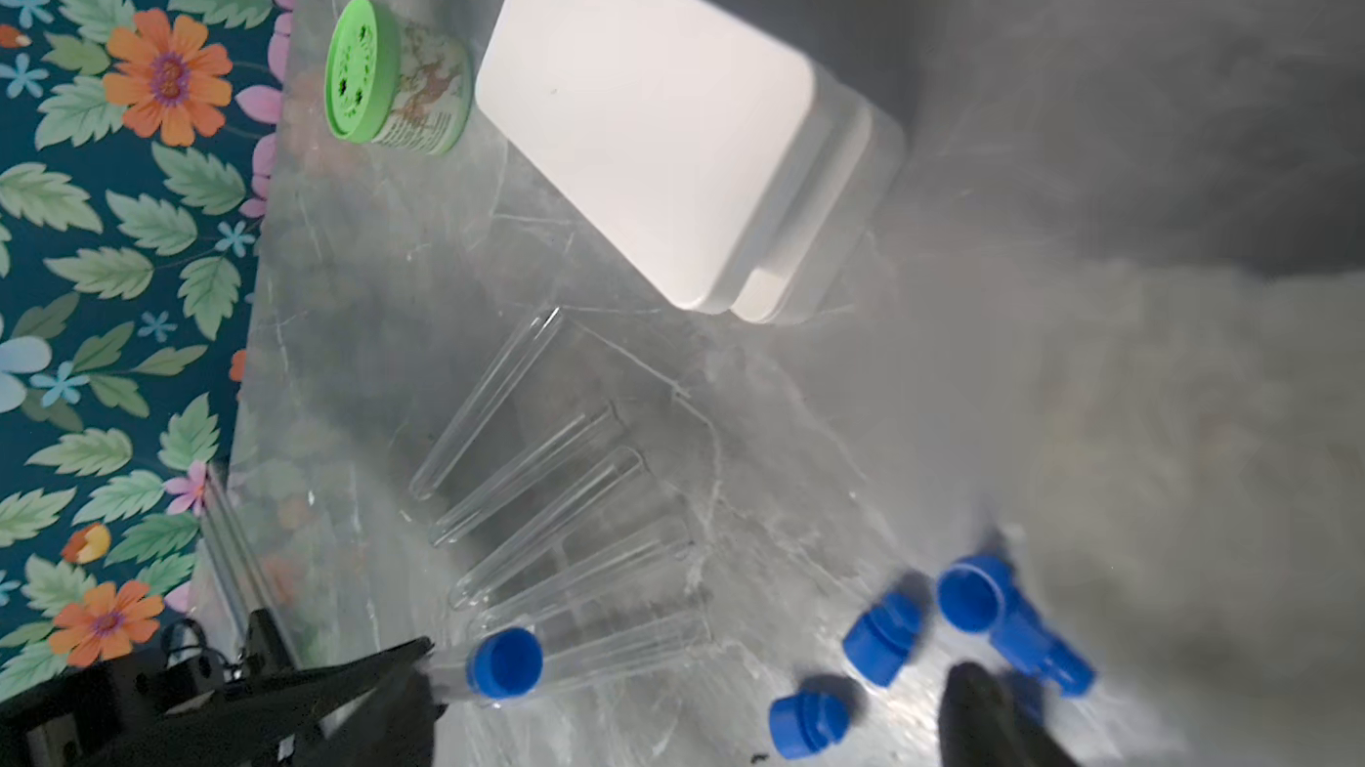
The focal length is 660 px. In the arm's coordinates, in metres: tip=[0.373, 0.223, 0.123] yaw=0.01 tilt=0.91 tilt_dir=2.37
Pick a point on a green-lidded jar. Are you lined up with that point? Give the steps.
Green-lidded jar: pixel (399, 96)
Going straight down, the gripper lands at: (924, 589)
Gap right in the picture ≈ -0.243 m
Gap up in the picture ≈ 0.185 m
Picture right, in the arm's axes = (cos(yaw), sin(yaw)) = (cos(0.01), sin(0.01)) = (1.000, 0.010)
Picture up, in the arm's axes = (-sin(yaw), cos(yaw)) = (-0.010, 1.000)
Move = gap right · picture right + gap up · picture up = -0.243 · (1.000, 0.010) + 0.185 · (-0.010, 1.000) = (-0.245, 0.183) m
New position = tip + move = (0.373, 0.223) + (-0.245, 0.183) = (0.128, 0.406) m
Distance to move = √((-0.245)² + 0.183²) = 0.306 m
Lined up (within 0.02 m)? 0.306 ≥ 0.02, so no
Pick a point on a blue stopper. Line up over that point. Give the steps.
Blue stopper: pixel (881, 642)
Going straight down, the gripper lands at: (924, 589)
Gap right in the picture ≈ -0.015 m
Gap up in the picture ≈ -0.017 m
Picture right, in the arm's axes = (cos(yaw), sin(yaw)) = (cos(0.01), sin(0.01)) = (1.000, 0.010)
Picture up, in the arm's axes = (-sin(yaw), cos(yaw)) = (-0.010, 1.000)
Move = gap right · picture right + gap up · picture up = -0.015 · (1.000, 0.010) + (-0.017) · (-0.010, 1.000) = (-0.015, -0.017) m
New position = tip + move = (0.373, 0.223) + (-0.015, -0.017) = (0.358, 0.206) m
Distance to move = √((-0.015)² + (-0.017)²) = 0.023 m
Already lined up (within 0.02 m)? 0.023 ≥ 0.02, so no
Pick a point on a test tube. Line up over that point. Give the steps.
Test tube: pixel (535, 332)
Going straight down, the gripper lands at: (924, 589)
Gap right in the picture ≈ -0.182 m
Gap up in the picture ≈ 0.075 m
Picture right, in the arm's axes = (cos(yaw), sin(yaw)) = (cos(0.01), sin(0.01)) = (1.000, 0.010)
Picture up, in the arm's axes = (-sin(yaw), cos(yaw)) = (-0.010, 1.000)
Move = gap right · picture right + gap up · picture up = -0.182 · (1.000, 0.010) + 0.075 · (-0.010, 1.000) = (-0.183, 0.073) m
New position = tip + move = (0.373, 0.223) + (-0.183, 0.073) = (0.190, 0.296) m
Distance to move = √((-0.183)² + 0.073²) = 0.197 m
Already lined up (within 0.02 m)? 0.197 ≥ 0.02, so no
